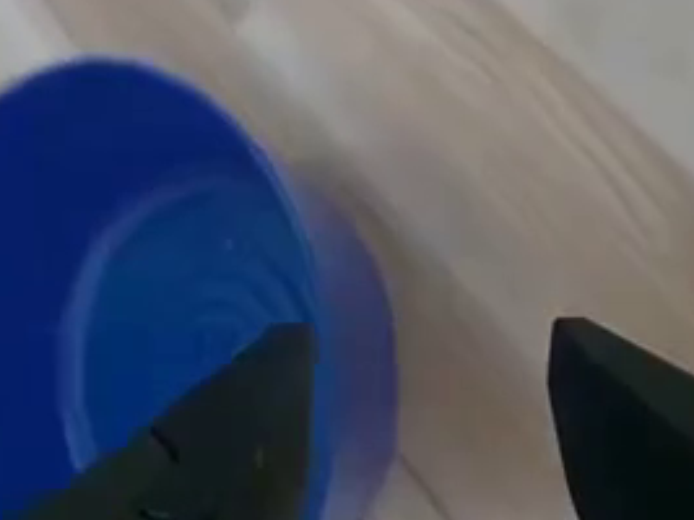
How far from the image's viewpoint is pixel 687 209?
0.481 feet

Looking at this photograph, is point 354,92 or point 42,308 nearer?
point 354,92

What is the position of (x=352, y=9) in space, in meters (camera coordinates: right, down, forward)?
(0.001, -0.056, 0.184)

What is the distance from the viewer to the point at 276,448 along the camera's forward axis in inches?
3.17

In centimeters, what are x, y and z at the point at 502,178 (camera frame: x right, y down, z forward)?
(3.1, -1.6, 16.4)

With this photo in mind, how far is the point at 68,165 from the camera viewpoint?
0.186 metres

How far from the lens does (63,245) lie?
20.1cm

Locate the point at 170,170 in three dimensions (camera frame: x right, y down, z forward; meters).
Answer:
(-0.041, -0.021, 0.193)

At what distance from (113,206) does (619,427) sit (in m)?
0.145

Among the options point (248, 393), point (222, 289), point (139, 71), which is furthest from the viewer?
point (222, 289)

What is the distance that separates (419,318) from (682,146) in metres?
0.061

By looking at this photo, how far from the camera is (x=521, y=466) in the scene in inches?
6.33

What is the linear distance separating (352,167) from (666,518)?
0.388 ft

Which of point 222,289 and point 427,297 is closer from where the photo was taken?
point 427,297

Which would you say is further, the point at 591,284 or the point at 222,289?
the point at 222,289

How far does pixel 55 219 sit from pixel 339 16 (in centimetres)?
8.0

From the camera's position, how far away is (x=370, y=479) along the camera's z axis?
0.168 metres

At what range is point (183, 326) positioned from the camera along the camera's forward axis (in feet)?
0.656

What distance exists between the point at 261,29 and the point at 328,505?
10.9cm

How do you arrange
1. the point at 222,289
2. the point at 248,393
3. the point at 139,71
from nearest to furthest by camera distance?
1. the point at 248,393
2. the point at 139,71
3. the point at 222,289

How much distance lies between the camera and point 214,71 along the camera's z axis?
0.204 m

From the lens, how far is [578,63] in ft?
0.516
